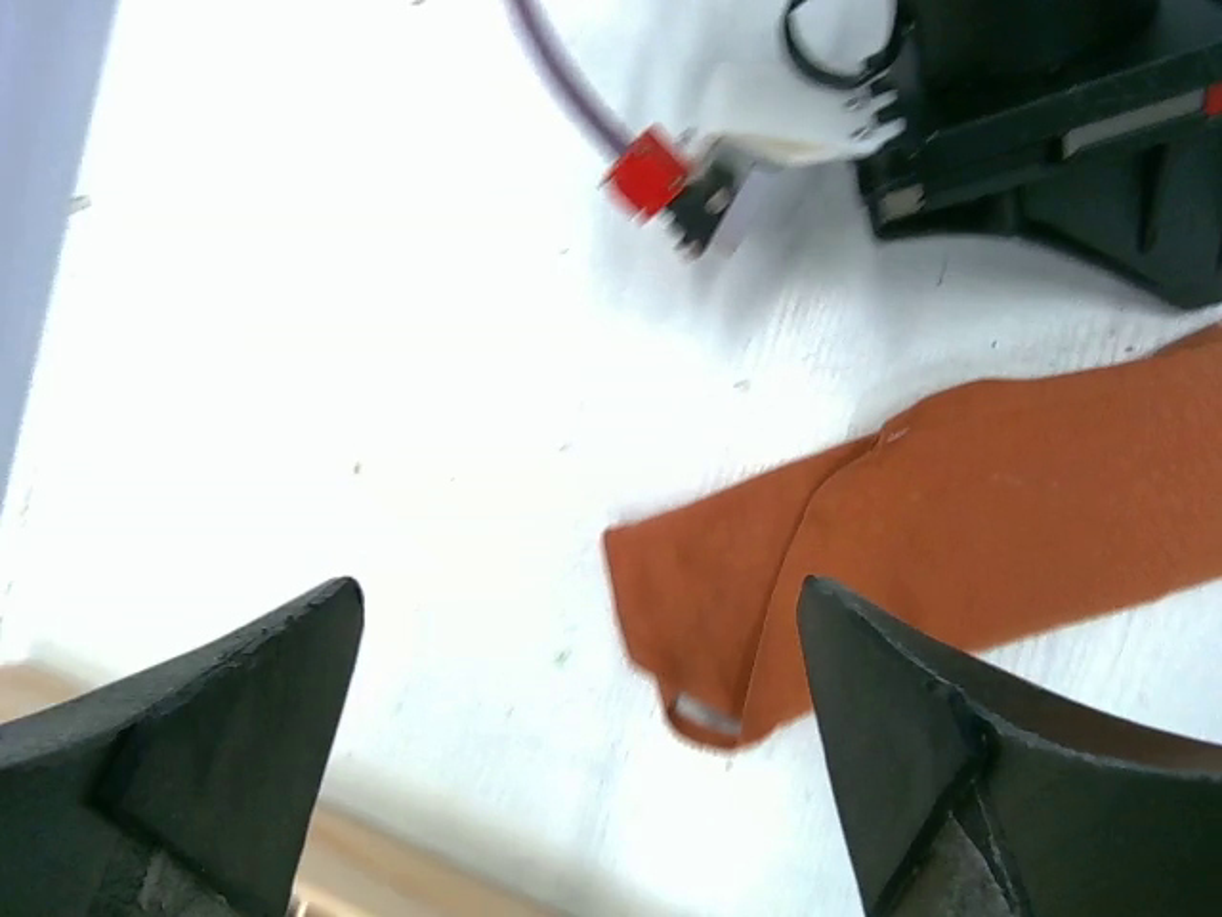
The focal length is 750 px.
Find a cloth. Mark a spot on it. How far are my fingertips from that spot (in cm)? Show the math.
Where the fingertips would meet: at (582, 587), depth ~ 14.8 cm
Cloth: at (1016, 507), depth ~ 25.1 cm
Forward = object depth - fingertip depth = 25.1 - 14.8 = 10.3 cm
Right of the fingertips ~ 14.2 cm
Down from the fingertips ~ -1.0 cm
Total distance = sqrt(forward**2 + right**2 + down**2) = sqrt(10.3**2 + 14.2**2 + (-1.0)**2) = 17.6 cm
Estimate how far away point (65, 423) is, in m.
0.379
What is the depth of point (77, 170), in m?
0.381
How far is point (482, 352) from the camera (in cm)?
31.5
